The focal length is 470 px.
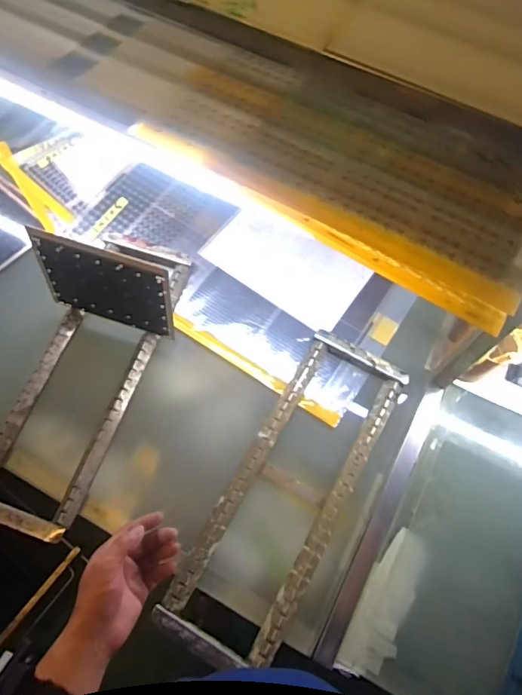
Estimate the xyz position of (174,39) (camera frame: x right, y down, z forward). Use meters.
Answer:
(-0.138, -0.493, 0.756)

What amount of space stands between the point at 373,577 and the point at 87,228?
0.83m

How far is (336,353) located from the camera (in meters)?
0.87

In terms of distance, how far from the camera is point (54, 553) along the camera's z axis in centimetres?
122.2

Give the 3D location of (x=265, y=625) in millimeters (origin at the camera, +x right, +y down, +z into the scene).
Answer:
(7, 404, 688)

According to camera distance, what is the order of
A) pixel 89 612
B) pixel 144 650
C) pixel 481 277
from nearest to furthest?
pixel 89 612
pixel 481 277
pixel 144 650

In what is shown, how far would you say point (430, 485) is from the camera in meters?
0.79

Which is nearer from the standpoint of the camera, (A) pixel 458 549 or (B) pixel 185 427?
(A) pixel 458 549

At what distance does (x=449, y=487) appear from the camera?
79.5 centimetres

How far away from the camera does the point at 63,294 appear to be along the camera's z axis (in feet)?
2.78

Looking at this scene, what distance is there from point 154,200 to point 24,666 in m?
0.82

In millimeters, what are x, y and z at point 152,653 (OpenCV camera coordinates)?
(-148, 419, 645)

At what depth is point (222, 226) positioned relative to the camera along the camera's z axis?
0.98 metres

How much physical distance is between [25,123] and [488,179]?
977 millimetres

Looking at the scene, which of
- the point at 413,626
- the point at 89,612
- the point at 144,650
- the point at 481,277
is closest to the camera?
the point at 89,612

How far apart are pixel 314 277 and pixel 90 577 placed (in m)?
0.67

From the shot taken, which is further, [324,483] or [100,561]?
[324,483]

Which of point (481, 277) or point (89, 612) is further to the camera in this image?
point (481, 277)

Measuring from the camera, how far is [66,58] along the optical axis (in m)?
0.72

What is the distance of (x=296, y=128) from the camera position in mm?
674

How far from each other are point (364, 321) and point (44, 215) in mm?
686

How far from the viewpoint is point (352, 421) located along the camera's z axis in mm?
827

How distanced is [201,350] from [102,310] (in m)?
0.19
